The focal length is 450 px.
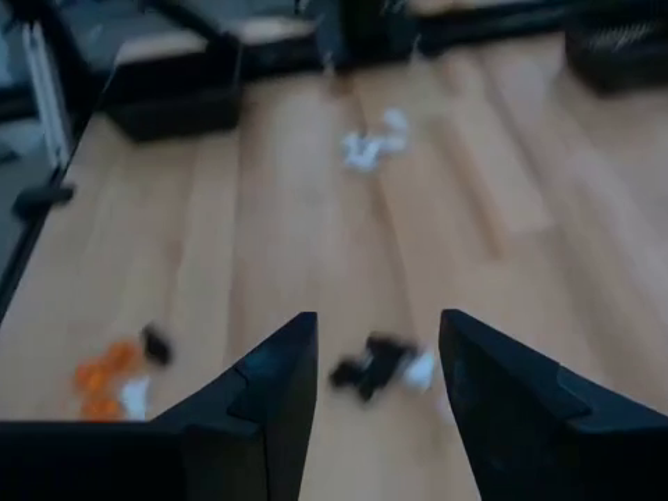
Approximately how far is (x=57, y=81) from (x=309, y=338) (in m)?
0.56

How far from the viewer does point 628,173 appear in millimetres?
396

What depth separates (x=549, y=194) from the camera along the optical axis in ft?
1.28

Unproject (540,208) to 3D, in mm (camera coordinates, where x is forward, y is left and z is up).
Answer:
(382, -176, 36)

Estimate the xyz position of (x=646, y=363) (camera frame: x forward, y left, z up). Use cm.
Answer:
(28.6, -20.1, -7.3)

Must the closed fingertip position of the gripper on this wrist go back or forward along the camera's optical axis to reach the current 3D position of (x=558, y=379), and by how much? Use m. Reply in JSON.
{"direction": "back", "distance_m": 0.037}

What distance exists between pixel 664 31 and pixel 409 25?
29.2cm

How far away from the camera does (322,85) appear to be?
1.792ft

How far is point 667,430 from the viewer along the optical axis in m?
0.04

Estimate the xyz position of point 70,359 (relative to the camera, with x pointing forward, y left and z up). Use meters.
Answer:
(0.337, 0.198, -0.082)

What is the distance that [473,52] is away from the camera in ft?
1.83

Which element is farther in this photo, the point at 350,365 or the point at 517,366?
the point at 350,365

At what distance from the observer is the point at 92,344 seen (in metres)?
0.34

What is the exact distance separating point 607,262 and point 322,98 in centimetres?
34.6

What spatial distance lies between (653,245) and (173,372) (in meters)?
0.37

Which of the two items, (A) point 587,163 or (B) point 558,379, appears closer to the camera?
(B) point 558,379

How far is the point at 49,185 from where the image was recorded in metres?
0.47

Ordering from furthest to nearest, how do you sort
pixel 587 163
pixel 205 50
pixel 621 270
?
1. pixel 205 50
2. pixel 587 163
3. pixel 621 270

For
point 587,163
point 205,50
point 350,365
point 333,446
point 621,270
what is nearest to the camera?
point 333,446

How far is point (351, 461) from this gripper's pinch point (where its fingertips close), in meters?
0.19

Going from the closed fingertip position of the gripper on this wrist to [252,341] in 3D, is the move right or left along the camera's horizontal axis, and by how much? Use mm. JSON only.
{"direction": "left", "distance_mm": 71}

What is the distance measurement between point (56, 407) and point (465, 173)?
38.0 centimetres

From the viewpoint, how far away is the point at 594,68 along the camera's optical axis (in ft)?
1.51

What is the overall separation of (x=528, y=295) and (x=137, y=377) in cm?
28.8

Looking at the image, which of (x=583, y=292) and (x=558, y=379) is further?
(x=583, y=292)

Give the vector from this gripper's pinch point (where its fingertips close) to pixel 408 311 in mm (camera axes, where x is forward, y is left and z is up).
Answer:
(223, -43, -25)

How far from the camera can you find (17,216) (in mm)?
454
